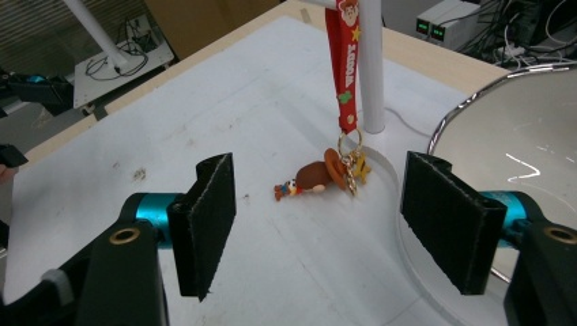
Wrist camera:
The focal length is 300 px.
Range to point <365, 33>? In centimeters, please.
21.1 cm.
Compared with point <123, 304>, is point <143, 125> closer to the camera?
No.
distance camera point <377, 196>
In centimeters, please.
25.9 cm.
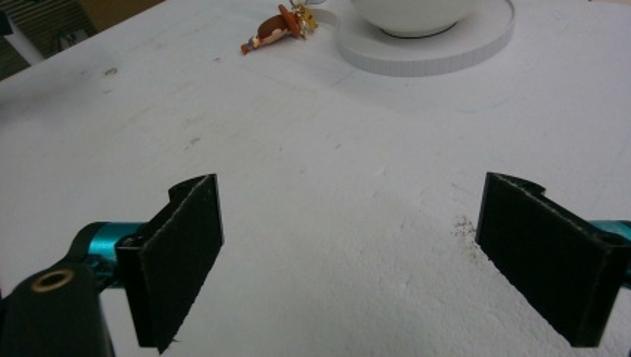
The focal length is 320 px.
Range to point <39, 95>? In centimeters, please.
41.7 cm.
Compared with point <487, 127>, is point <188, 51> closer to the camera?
No.
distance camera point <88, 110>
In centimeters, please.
35.7 cm.
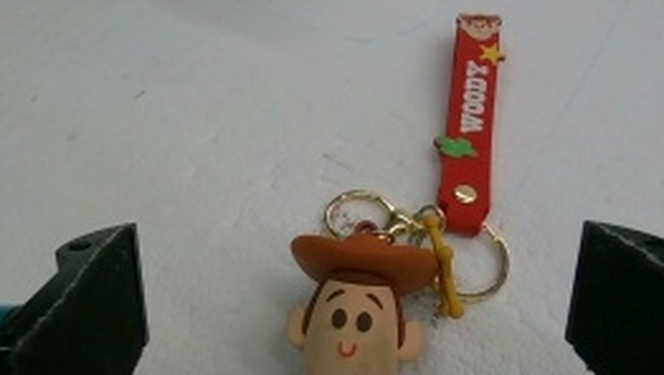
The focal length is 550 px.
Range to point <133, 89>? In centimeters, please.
22.7 cm.
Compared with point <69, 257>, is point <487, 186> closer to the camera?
No.
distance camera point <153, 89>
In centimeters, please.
22.6 cm.
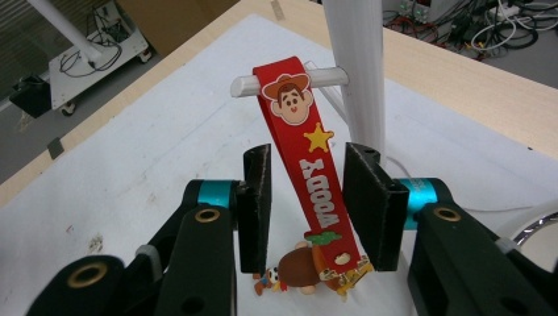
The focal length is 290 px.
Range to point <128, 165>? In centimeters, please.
34.4 cm.
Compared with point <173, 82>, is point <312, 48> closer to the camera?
Yes.
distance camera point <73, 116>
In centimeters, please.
166.5 cm.
